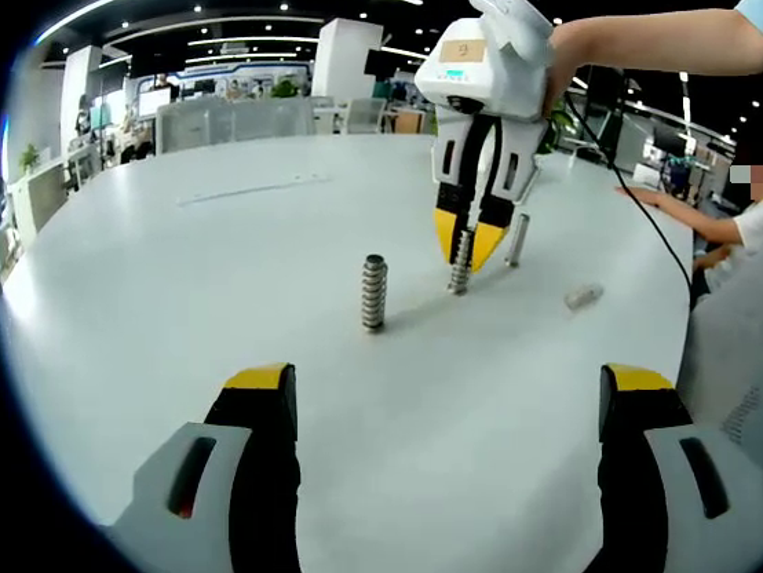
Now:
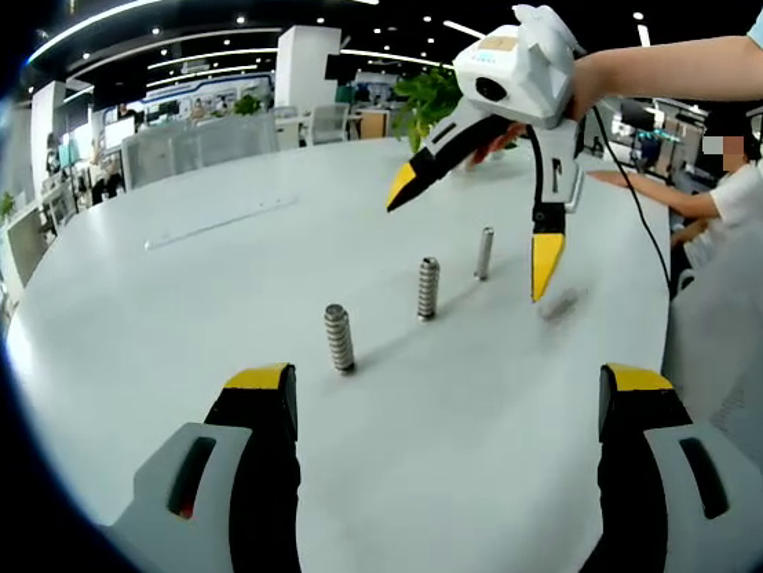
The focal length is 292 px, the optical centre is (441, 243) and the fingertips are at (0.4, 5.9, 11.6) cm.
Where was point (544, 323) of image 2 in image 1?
[567, 312]
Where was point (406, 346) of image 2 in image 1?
[434, 316]
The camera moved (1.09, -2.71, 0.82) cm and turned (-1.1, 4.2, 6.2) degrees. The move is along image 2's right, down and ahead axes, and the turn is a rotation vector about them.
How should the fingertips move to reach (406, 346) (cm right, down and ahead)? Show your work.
In image 1: (434, 316)
Lens distortion: too large to triangulate
Depth by eye ≈ 21.8 cm
Right of the camera ≈ -2.7 cm
Down from the camera ≈ 8.1 cm
Offset = (right, down, depth) − fingertips = (-2.7, 8.1, 21.8) − (0.4, 5.9, 11.6) = (-3.1, 2.2, 10.2) cm
Between the fingers? no
